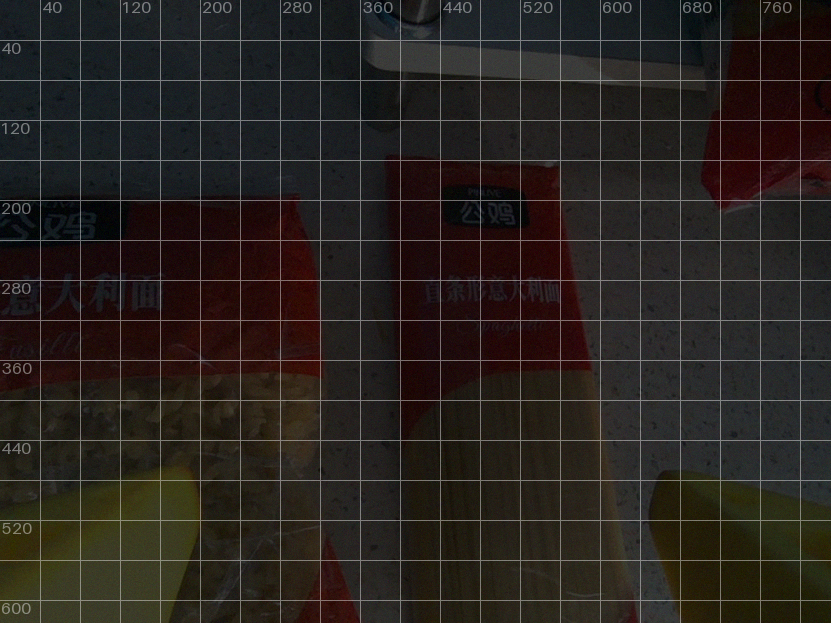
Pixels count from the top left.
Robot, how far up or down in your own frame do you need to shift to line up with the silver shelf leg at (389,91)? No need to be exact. 6 cm up
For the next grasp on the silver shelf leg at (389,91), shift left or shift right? Left
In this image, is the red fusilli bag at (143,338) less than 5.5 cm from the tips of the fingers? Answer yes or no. No
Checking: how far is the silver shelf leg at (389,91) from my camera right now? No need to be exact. Roughly 23 cm
